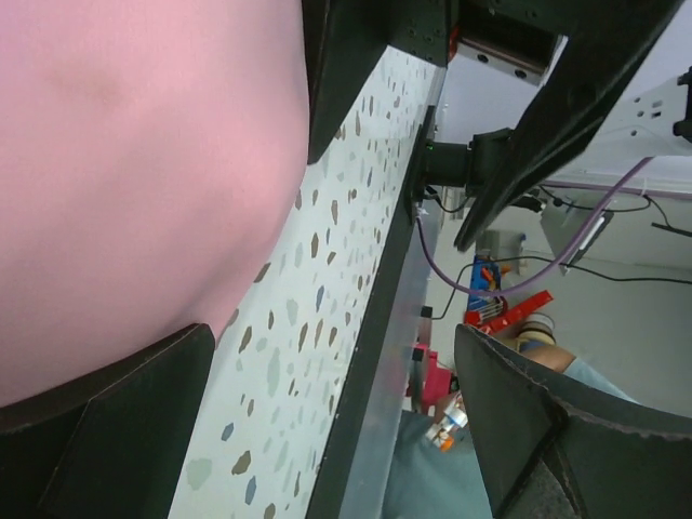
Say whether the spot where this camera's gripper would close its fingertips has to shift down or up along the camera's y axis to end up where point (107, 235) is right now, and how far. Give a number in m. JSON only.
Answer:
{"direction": "up", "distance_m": 0.031}

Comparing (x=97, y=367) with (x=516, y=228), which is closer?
(x=97, y=367)

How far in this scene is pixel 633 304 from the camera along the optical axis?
2.806 metres

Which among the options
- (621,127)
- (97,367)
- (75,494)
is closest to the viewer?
(75,494)

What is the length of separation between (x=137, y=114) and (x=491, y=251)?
10.003ft

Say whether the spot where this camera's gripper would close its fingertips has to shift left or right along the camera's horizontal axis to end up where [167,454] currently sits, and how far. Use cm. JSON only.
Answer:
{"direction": "left", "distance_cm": 4.2}

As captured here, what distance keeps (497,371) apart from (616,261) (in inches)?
138.22

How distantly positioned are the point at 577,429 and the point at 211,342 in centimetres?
12.0

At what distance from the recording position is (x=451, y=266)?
2.633 m

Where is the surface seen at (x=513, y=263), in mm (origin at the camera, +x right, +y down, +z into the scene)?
(1095, 3, 2877)

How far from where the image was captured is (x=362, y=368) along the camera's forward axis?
445mm

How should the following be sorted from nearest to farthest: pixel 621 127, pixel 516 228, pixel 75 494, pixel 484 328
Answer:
pixel 75 494, pixel 621 127, pixel 484 328, pixel 516 228

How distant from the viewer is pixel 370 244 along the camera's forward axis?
412 mm

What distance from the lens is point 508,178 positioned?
16.5cm

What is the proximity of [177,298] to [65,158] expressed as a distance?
5.2 cm

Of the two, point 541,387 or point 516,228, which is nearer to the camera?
point 541,387

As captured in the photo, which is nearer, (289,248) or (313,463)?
(289,248)

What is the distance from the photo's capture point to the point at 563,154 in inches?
7.45

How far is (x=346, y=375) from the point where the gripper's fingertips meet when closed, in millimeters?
261

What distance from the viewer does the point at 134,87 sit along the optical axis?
0.351ft

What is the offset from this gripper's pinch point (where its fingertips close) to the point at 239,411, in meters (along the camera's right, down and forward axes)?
(-0.045, 0.045, 0.048)

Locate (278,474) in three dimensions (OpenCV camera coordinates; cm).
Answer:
(-4.6, 13.1, 26.1)

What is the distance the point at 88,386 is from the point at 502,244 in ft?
10.245

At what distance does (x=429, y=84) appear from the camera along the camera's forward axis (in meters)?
0.636

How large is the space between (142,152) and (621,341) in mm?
3189

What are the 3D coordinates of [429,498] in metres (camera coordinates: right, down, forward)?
(0.175, 0.537, 0.952)

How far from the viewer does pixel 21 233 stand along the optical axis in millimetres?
86
